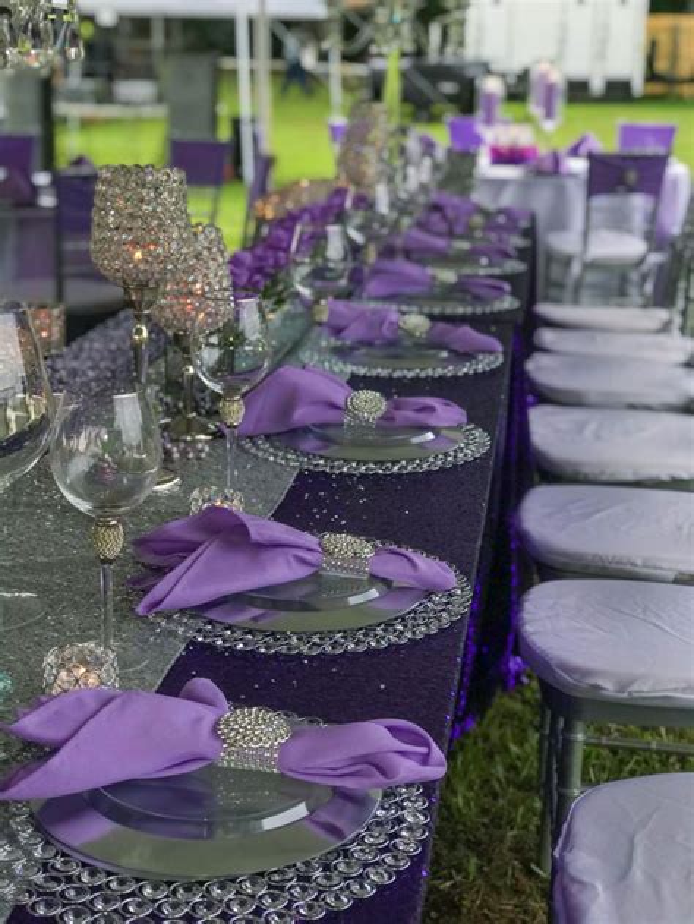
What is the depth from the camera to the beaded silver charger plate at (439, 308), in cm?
263.5
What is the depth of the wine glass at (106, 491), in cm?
101.2
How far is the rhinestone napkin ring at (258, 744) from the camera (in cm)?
88.4
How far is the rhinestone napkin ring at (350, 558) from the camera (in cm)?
122.4
